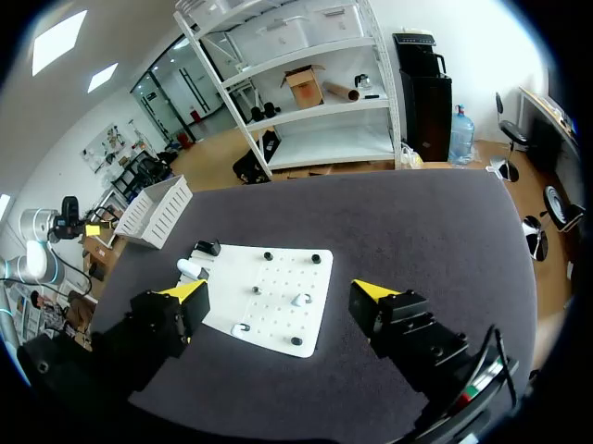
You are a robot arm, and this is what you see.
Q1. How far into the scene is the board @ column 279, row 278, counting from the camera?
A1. 28.6 cm

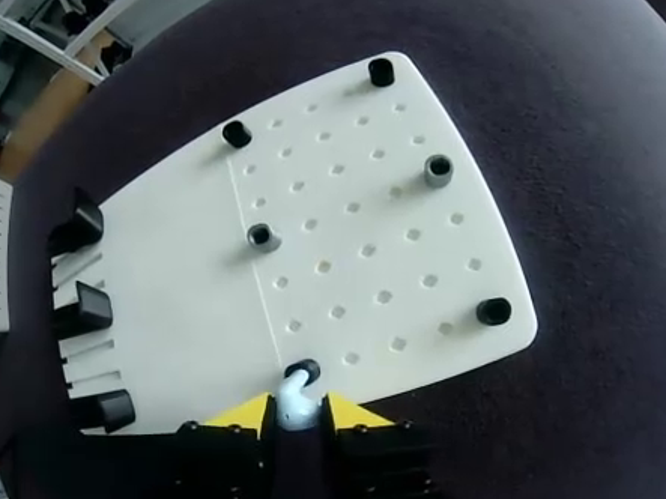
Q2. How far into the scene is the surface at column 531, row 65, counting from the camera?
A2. 13.8 cm

